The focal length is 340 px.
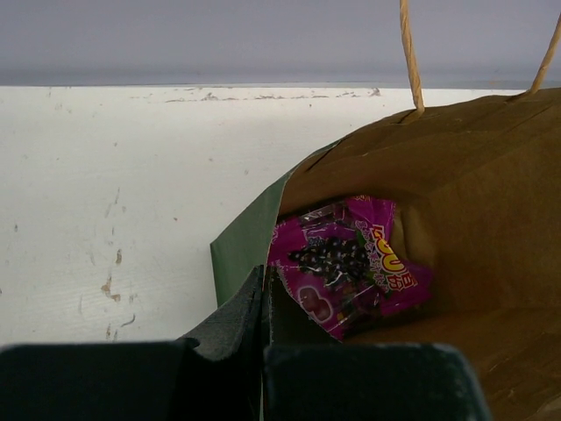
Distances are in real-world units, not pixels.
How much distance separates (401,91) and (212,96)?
26.8cm

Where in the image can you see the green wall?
[241,249]

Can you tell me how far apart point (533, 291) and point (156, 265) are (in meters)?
0.34

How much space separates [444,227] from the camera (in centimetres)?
32.2

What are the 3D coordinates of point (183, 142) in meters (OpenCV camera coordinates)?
(-0.120, -0.083, 0.400)

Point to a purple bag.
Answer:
(351, 263)

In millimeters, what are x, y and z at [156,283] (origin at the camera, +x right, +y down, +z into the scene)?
(-136, 73, 356)

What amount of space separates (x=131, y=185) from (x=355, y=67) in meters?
0.33

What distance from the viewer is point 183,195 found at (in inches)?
15.15

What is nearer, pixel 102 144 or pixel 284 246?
pixel 284 246

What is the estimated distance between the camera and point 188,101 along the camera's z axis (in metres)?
0.41

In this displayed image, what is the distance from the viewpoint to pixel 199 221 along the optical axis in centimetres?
38.2

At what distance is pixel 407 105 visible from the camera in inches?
19.21

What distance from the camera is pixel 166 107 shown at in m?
0.41

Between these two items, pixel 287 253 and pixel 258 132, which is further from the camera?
pixel 258 132

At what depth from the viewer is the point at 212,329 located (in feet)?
0.27

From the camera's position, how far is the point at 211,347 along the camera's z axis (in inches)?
2.67

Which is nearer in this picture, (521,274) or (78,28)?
(521,274)

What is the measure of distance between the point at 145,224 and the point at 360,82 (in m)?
0.34
